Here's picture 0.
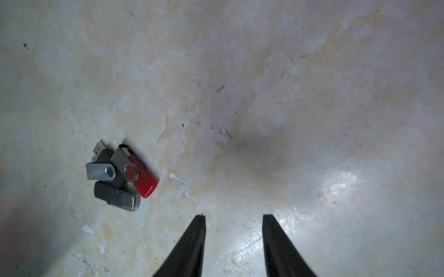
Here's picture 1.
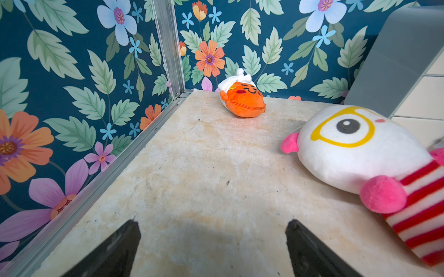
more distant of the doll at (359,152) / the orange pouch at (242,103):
The orange pouch.
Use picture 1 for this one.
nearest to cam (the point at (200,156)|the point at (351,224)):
The point at (351,224).
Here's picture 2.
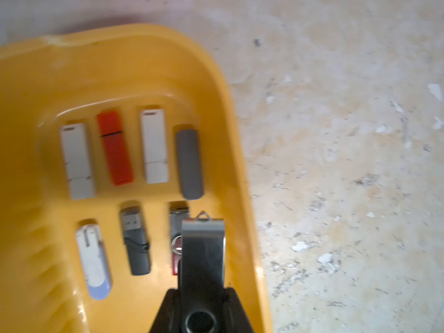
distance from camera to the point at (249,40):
19.4 cm.
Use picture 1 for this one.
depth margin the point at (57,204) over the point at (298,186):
3.6 cm.
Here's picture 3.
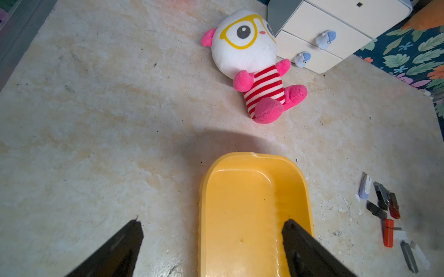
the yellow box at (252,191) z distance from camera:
26.8 cm.
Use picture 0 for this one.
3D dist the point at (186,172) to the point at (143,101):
7.7 cm.
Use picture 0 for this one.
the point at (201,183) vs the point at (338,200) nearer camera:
The point at (338,200).
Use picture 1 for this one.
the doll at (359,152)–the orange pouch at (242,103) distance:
19.4 cm.
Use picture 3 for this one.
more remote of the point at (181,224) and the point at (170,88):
The point at (170,88).
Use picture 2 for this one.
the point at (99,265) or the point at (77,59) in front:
The point at (77,59).
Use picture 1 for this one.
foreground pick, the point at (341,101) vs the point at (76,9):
The point at (76,9).
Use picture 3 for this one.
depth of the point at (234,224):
24.7 cm.
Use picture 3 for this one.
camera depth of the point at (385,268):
32.2 cm.
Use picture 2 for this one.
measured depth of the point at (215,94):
13.5 cm.
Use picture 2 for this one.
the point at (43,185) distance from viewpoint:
16.6 cm.
